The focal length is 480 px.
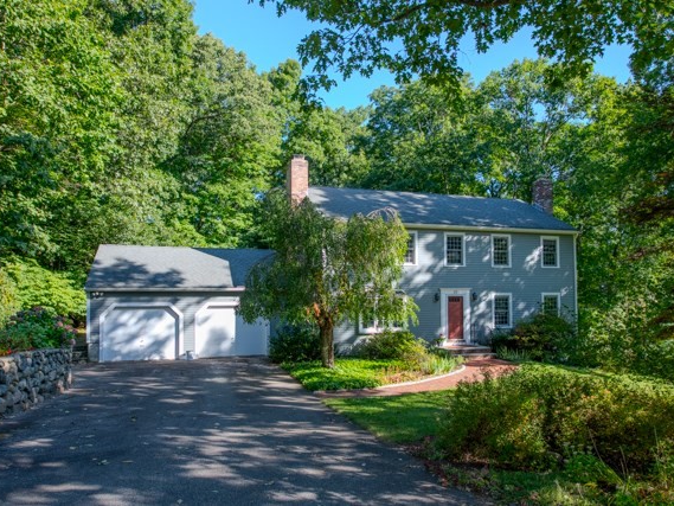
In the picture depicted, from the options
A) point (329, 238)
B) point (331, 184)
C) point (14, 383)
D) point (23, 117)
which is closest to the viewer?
point (14, 383)

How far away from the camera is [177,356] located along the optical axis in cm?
1779

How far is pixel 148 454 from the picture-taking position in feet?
21.7

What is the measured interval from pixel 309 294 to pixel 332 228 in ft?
6.23

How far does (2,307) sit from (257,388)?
7.36 meters

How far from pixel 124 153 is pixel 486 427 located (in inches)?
683

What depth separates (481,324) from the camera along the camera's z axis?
20098 mm

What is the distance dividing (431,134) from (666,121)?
2680cm

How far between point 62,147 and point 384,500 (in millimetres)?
15615

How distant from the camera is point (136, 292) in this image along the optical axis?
1724 cm

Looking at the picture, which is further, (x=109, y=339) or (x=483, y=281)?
(x=483, y=281)

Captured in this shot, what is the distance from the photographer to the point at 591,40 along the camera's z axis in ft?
24.3

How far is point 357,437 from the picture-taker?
764 cm

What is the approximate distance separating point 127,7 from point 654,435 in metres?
26.7

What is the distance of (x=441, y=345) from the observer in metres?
18.8

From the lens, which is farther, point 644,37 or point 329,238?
point 329,238

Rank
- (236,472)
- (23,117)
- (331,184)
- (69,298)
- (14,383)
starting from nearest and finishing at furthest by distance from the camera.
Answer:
1. (236,472)
2. (14,383)
3. (23,117)
4. (69,298)
5. (331,184)

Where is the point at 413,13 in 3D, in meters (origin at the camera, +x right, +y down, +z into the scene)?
(1.21, -3.77, 7.66)

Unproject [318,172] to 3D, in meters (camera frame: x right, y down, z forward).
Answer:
(-1.30, -5.51, 33.13)

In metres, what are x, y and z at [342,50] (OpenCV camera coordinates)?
(0.09, -3.28, 7.84)

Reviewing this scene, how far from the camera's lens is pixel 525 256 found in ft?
69.0

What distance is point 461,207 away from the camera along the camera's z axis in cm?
2186

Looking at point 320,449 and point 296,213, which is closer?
point 320,449
